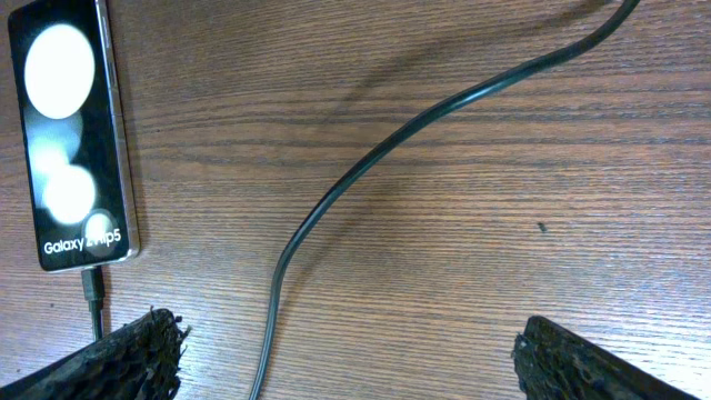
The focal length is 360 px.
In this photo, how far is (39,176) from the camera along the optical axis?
8.64 inches

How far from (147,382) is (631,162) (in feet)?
0.59

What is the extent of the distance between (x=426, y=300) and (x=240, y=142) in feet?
0.40

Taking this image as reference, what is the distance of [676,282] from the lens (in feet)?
0.46

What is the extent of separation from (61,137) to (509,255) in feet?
0.85

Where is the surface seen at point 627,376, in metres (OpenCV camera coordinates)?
(0.048, 0.031, 0.062)

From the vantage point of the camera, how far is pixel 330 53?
17.8 centimetres

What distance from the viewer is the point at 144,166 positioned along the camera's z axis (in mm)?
206

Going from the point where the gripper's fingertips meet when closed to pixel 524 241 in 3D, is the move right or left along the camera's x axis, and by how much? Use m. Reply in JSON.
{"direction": "right", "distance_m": 0.074}

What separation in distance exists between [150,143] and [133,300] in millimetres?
91

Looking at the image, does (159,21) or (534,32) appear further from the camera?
(159,21)

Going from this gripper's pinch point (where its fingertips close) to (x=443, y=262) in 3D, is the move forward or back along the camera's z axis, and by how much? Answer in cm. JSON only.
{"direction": "forward", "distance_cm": 6.8}

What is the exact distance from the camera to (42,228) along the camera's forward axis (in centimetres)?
21.7

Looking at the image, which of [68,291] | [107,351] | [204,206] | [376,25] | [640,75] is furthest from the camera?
[68,291]

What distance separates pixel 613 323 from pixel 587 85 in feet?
0.32

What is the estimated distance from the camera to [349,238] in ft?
0.57

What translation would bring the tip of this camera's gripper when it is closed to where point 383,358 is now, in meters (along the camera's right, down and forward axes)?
(0.015, 0.040, 0.073)

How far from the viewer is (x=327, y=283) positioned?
17.6cm

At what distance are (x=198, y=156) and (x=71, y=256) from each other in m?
0.10

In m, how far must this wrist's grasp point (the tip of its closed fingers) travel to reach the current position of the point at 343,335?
0.09

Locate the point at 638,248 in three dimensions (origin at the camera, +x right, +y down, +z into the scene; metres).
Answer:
(0.114, 0.020, 0.142)

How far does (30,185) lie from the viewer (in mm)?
221

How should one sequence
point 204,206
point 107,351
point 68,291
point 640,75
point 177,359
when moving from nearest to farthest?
point 107,351
point 177,359
point 640,75
point 204,206
point 68,291

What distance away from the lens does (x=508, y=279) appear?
15.5 centimetres

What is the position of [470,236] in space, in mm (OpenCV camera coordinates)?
(52, 17, 159)

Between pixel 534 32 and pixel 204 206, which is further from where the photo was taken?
pixel 204 206

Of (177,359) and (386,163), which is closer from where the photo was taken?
(177,359)
